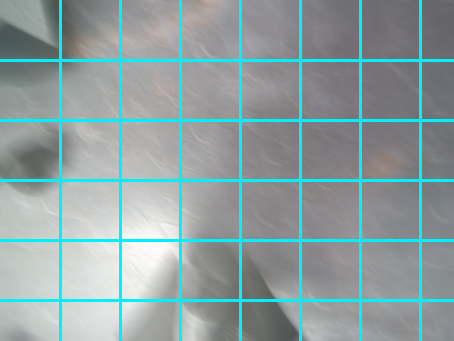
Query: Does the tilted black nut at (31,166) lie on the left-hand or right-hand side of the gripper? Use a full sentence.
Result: Relative to the end effector, the tilted black nut at (31,166) falls on the left.
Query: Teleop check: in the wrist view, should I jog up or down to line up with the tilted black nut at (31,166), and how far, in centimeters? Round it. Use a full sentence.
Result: In the eye-in-hand camera, the up/down gap between the gripper's aim and the tilted black nut at (31,166) is 5 cm up.
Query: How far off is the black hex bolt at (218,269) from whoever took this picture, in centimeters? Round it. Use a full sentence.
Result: The black hex bolt at (218,269) sits 9 cm from the camera.
